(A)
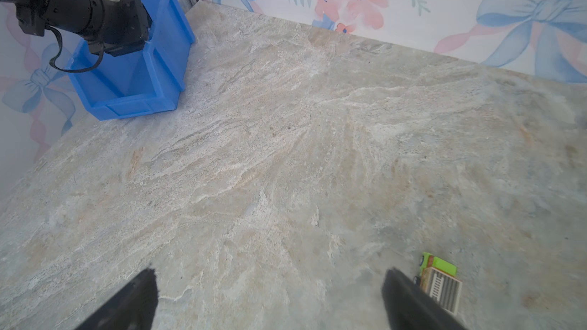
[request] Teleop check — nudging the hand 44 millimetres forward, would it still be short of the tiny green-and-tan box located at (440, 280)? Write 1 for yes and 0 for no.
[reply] 1
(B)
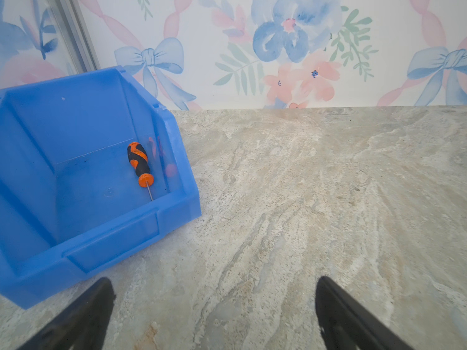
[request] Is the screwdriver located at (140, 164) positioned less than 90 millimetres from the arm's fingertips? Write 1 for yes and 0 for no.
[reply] 0
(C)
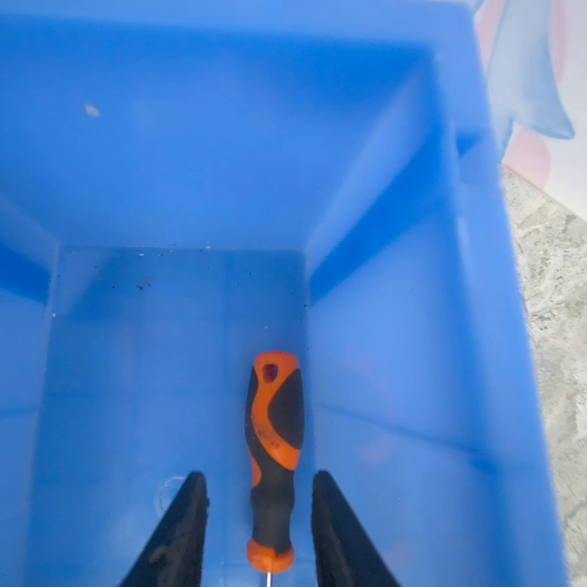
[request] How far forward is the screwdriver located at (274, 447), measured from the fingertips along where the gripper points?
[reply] 31 millimetres
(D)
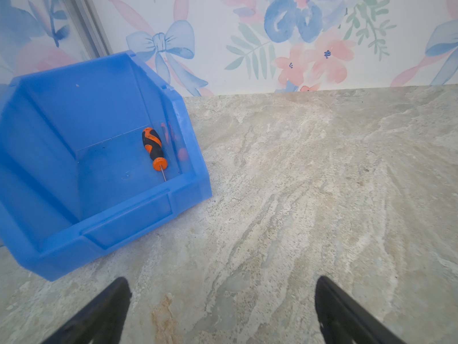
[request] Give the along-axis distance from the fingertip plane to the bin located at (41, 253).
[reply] 43 millimetres
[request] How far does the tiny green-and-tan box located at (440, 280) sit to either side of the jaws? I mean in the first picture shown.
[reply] 160 millimetres to the right
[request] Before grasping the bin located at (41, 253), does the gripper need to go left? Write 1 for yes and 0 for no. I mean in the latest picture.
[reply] 1
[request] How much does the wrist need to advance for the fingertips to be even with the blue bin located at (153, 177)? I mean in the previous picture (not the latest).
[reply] 56 millimetres
